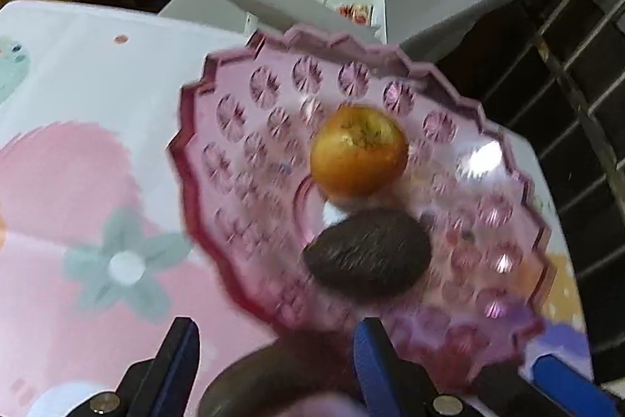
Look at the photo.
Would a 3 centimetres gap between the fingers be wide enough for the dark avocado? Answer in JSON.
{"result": false}
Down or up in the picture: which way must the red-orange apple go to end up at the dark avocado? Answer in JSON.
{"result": "down"}
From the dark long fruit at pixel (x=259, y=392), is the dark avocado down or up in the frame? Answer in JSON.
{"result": "up"}
